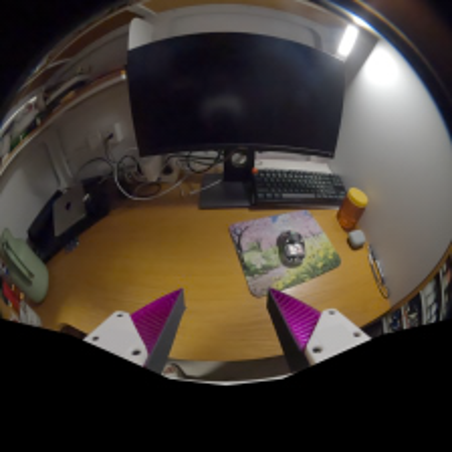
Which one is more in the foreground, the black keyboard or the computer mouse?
The computer mouse.

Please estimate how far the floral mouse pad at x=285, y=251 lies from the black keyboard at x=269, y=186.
0.214 meters.

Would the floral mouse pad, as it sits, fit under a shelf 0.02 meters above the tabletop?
No.

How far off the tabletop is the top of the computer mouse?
0.043 meters.

